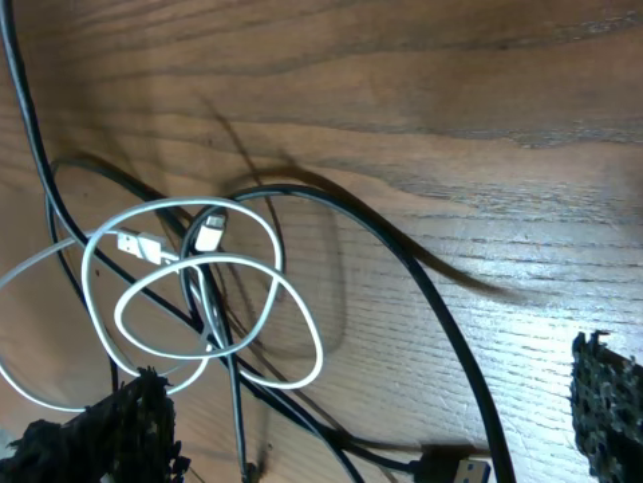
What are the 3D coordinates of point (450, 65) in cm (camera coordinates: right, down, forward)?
(3.7, -5.1, 12.2)

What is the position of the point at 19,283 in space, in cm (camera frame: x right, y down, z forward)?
(-29.5, 4.1, 44.7)

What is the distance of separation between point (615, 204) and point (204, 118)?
16.2cm

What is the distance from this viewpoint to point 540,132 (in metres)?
0.11

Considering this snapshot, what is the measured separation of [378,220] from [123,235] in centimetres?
18.2

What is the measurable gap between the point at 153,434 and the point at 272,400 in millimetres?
162

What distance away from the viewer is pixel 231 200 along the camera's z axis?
7.65 inches

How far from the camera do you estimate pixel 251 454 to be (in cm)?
28.3

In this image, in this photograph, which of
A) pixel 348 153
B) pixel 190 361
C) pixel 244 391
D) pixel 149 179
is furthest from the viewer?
pixel 190 361

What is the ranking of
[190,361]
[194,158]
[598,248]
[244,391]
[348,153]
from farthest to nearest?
[190,361]
[244,391]
[194,158]
[348,153]
[598,248]

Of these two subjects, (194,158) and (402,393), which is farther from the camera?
(194,158)

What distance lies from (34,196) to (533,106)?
0.36 m

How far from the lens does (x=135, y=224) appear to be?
0.27 metres

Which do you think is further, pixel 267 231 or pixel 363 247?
pixel 267 231

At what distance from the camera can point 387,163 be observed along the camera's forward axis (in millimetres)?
146

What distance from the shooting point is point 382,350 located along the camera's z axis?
0.18 m

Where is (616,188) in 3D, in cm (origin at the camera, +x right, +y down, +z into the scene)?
(7.7, -1.4, 10.7)

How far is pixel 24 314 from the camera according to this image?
47.3 cm

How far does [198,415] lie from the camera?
0.31 m

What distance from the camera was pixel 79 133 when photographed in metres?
0.27

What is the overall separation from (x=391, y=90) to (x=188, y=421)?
284mm

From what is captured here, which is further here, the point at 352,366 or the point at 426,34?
the point at 352,366

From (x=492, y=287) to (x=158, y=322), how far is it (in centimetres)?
22.7
